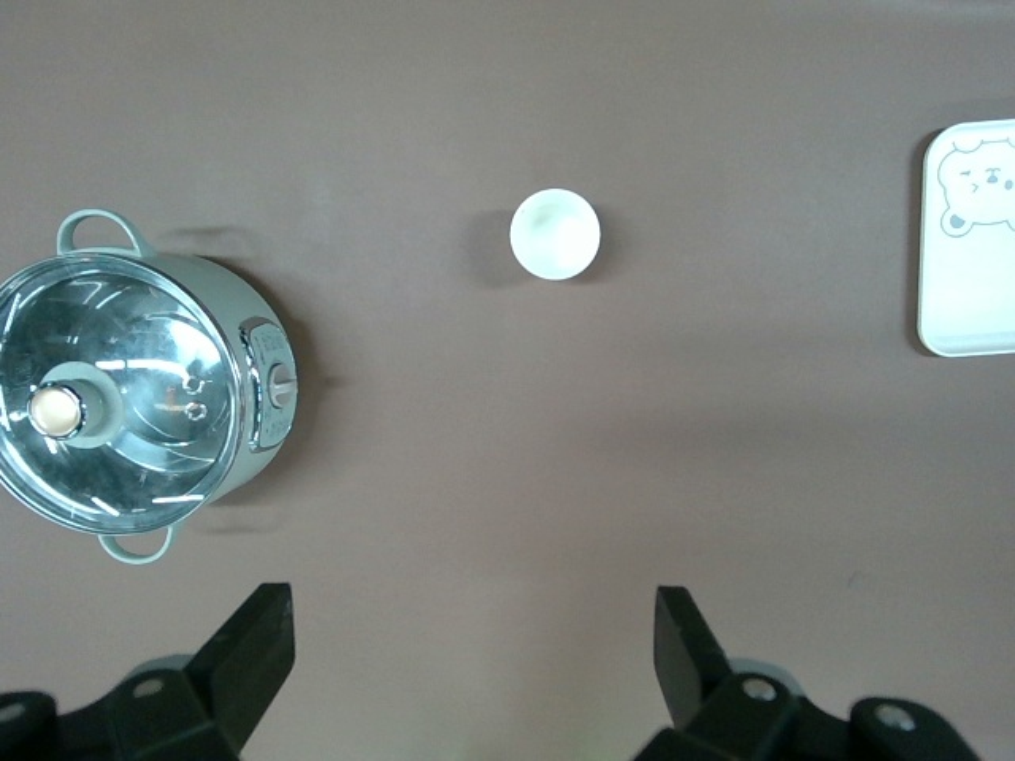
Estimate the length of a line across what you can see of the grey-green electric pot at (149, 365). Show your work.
True size ~ 26.6 cm
Opposite edges: (52, 518), (203, 258)
Size in pixels = sqrt((203 - 52)**2 + (518 - 258)**2) = 301 px
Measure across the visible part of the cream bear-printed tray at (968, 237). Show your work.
True size ~ 22.0 cm
Opposite edges: (966, 124), (966, 355)
Size in pixels = 355 - 124 = 231 px
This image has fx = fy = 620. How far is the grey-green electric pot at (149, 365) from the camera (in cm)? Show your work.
Depth = focal length * true size / size in pixels = 620 * 26.6 / 301 = 54.8 cm
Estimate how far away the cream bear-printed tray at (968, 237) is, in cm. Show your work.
Depth = focal length * true size / size in pixels = 620 * 22.0 / 231 = 59.0 cm
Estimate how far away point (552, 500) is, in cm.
65.4
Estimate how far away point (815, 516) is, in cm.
64.7
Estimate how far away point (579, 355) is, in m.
0.629
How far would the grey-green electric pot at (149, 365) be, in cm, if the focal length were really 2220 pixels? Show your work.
Depth = focal length * true size / size in pixels = 2220 * 26.6 / 301 = 196.2 cm
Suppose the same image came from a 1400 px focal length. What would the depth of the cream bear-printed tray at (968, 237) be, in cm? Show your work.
Depth = focal length * true size / size in pixels = 1400 * 22.0 / 231 = 133.3 cm
